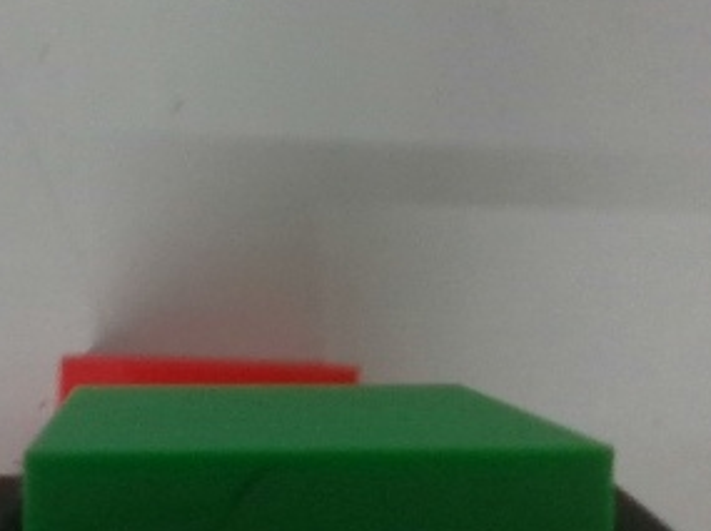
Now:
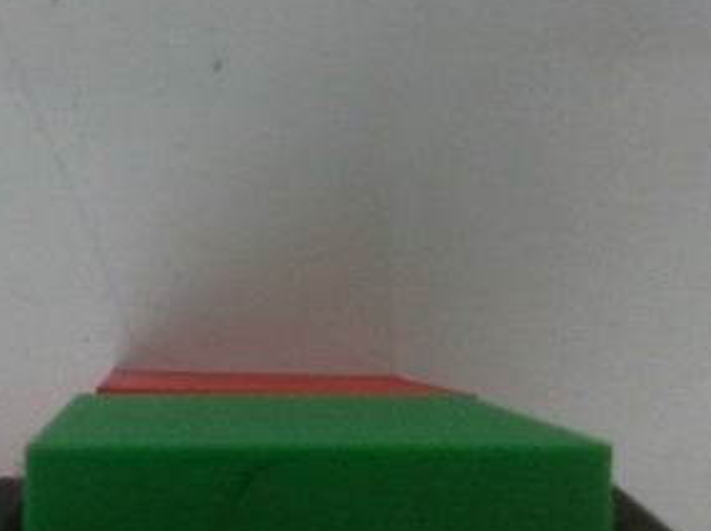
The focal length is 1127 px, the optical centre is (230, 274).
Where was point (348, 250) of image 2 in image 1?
[283, 257]
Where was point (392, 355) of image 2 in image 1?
[319, 344]
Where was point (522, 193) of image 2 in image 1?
[431, 211]
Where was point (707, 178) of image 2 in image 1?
[588, 200]
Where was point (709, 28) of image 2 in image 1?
[592, 74]
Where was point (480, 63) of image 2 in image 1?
[396, 103]
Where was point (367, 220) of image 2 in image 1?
[300, 232]
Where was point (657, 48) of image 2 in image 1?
[547, 91]
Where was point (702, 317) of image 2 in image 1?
[582, 317]
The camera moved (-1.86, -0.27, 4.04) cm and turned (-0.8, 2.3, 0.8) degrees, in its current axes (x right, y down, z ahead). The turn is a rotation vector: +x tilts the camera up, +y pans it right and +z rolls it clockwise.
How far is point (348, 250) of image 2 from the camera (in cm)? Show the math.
Same point in image 1: (283, 257)
Lens distortion: small
Without the rotation = (283, 257) rotated by (0.8, -2.3, -0.8) degrees = (237, 241)
Disparity in x = 237 - 348 = -111 px
Pixels from centre = 237 - 230 = 7 px
Depth = (focal length * move right - pixels from centre * move ahead) / disparity = (1127 * (-1.86) - 7 * 4.04) / (-111) = (-2096.22 - 28.28) / (-111) = -2124.5 / (-111) = 19.1 cm
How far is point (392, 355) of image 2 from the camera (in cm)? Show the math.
Same point in image 1: (319, 344)
Lens distortion: small
Without the rotation = (319, 344) rotated by (0.8, -2.3, -0.8) degrees = (274, 327)
Disparity in x = 274 - 392 = -118 px
Pixels from centre = 274 - 230 = 44 px
Depth = (focal length * move right - pixels from centre * move ahead) / disparity = (1127 * (-1.86) - 44 * 4.04) / (-118) = (-2096.22 - 177.76) / (-118) = -2273.98 / (-118) = 19.3 cm
